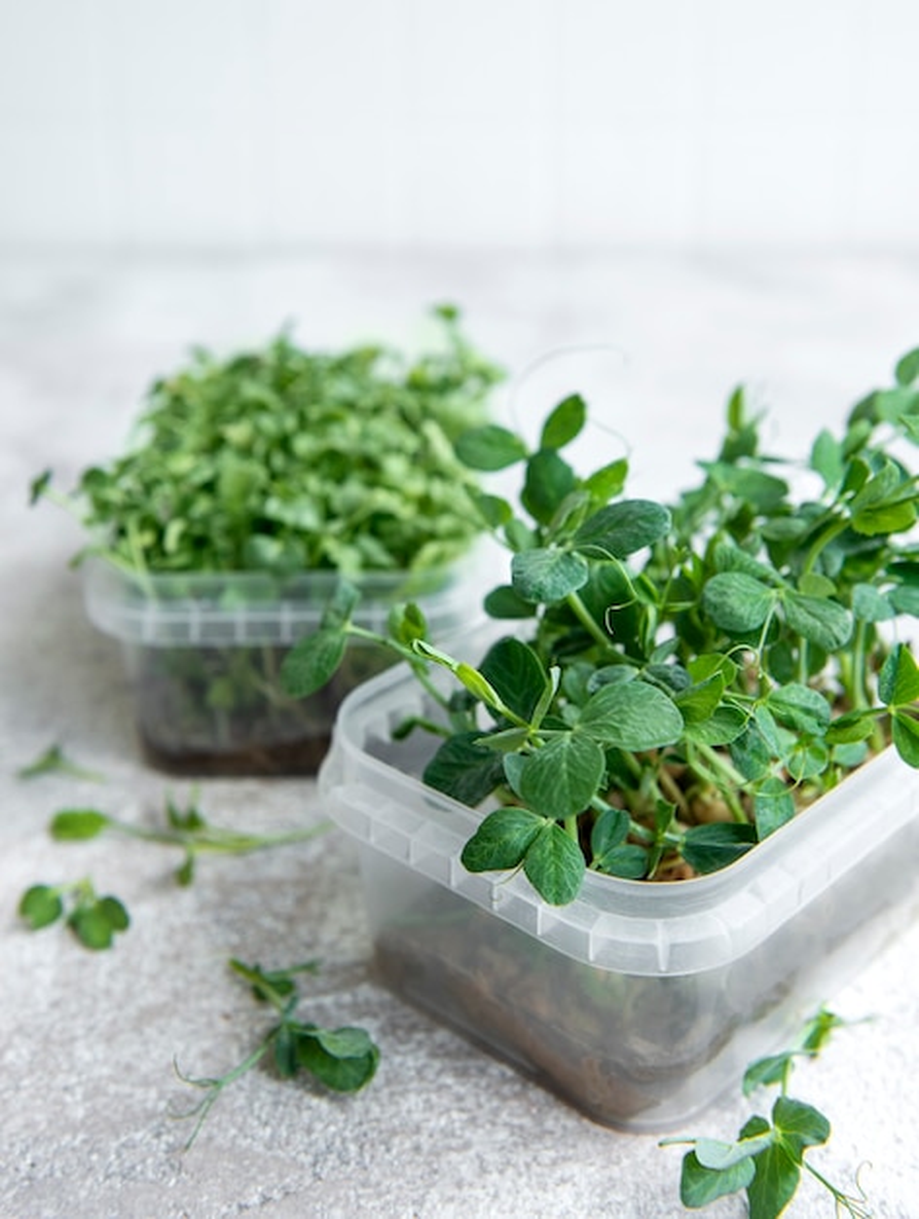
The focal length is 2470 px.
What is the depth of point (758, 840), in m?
0.522
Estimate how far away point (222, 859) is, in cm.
63.4
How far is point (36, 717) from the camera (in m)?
0.698
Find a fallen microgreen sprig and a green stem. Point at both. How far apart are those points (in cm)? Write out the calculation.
Fallen microgreen sprig: pixel (176, 834), depth ≈ 64.2 cm
Green stem: pixel (217, 838), depth ≈ 64.0 cm
Difference in the image plane ≈ 1.1 cm
Depth difference = 64.2 − 64.0 = 0.2 cm
Total distance = √(difference in the image plane² + depth difference²) = √(1.1² + 0.2²) = 1.1 cm
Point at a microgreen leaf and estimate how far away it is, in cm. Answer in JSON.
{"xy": [631, 717], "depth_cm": 49.1}
